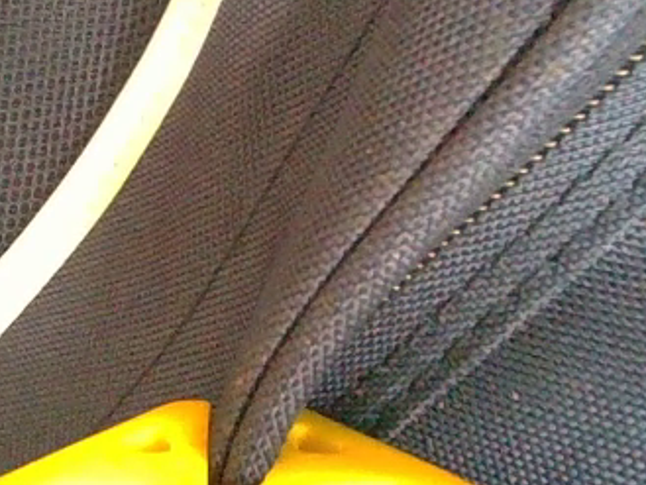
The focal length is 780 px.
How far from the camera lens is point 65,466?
74mm

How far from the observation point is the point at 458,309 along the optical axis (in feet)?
0.273

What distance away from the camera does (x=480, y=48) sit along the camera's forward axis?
7.3 centimetres

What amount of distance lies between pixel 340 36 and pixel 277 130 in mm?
14

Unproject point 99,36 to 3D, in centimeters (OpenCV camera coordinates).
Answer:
(-3.5, -3.2, 11.7)

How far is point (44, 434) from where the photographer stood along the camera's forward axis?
11.0 cm

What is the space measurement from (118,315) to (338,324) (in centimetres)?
4.4

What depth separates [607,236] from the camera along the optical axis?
8.2cm

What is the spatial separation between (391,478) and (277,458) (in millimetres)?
11

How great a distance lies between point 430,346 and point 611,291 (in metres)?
0.019

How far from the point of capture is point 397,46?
78 millimetres

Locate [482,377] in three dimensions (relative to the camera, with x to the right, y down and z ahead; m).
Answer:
(0.016, 0.014, 0.087)

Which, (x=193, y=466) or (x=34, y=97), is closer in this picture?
(x=193, y=466)

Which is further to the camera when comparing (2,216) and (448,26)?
(2,216)

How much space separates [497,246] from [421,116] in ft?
0.051

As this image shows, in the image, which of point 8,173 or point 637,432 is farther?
point 8,173

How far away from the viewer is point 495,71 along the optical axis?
73 millimetres

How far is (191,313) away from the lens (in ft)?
0.332

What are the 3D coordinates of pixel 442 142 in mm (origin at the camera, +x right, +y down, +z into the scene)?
(11, -10, 75)

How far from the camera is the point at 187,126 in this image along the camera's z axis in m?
0.109

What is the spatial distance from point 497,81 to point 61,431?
0.076 meters
